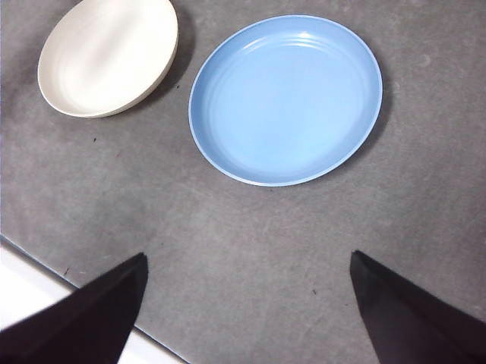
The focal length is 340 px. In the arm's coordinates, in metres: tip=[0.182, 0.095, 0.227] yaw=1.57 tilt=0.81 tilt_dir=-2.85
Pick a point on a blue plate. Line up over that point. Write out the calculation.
Blue plate: at (285, 98)
Going straight down, the gripper lands at: (315, 301)
Offset right in the picture ≈ -0.017 m
Offset up in the picture ≈ 0.208 m
Picture right, in the arm's axes = (cos(yaw), sin(yaw)) = (cos(1.57), sin(1.57)) = (0.001, 1.000)
Picture up, in the arm's axes = (-sin(yaw), cos(yaw)) = (-1.000, 0.001)
Move = offset right · picture right + offset up · picture up = -0.017 · (0.001, 1.000) + 0.208 · (-1.000, 0.001) = (-0.208, -0.017) m
Goal = tip + move = (0.182, 0.095) + (-0.208, -0.017) = (-0.026, 0.078) m
Length of the move = √((-0.208)² + (-0.017)²) = 0.209 m
Lined up before the move (within 0.02 m)? 0.209 ≥ 0.02, so no
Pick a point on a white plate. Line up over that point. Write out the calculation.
White plate: at (108, 52)
Going straight down, the gripper lands at: (315, 301)
Offset right in the picture ≈ -0.249 m
Offset up in the picture ≈ 0.312 m
Picture right, in the arm's axes = (cos(yaw), sin(yaw)) = (cos(1.57), sin(1.57)) = (0.001, 1.000)
Picture up, in the arm's axes = (-sin(yaw), cos(yaw)) = (-1.000, 0.001)
Move = offset right · picture right + offset up · picture up = -0.249 · (0.001, 1.000) + 0.312 · (-1.000, 0.001) = (-0.312, -0.249) m
Goal = tip + move = (0.182, 0.095) + (-0.312, -0.249) = (-0.130, -0.154) m
Length of the move = √((-0.312)² + (-0.249)²) = 0.399 m
Lined up before the move (within 0.02 m)? 0.399 ≥ 0.02, so no
